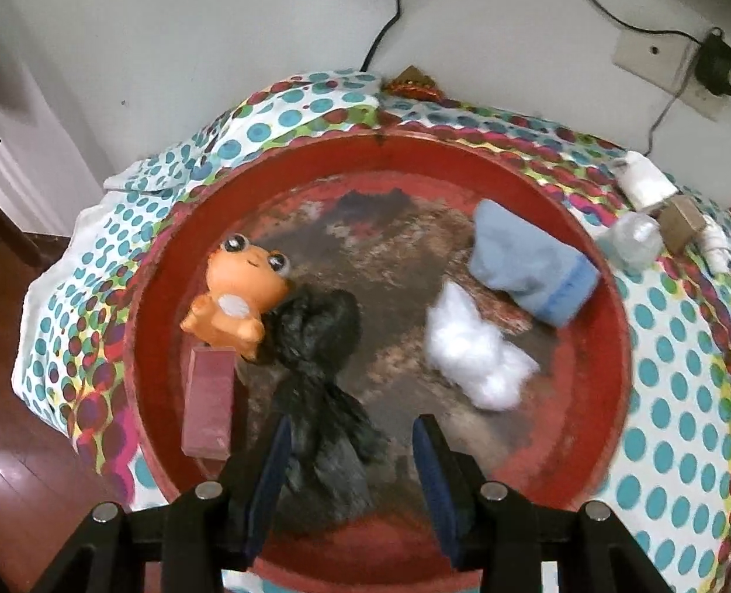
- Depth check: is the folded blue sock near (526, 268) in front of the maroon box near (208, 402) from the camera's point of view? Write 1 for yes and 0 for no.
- 0
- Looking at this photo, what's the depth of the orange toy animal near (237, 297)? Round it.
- That's 20 cm.
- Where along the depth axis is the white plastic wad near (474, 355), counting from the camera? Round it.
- I'd estimate 18 cm.
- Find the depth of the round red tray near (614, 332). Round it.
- About 19 cm.
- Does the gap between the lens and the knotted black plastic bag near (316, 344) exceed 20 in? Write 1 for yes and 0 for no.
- 0
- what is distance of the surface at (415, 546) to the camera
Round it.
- It's about 16 cm away.
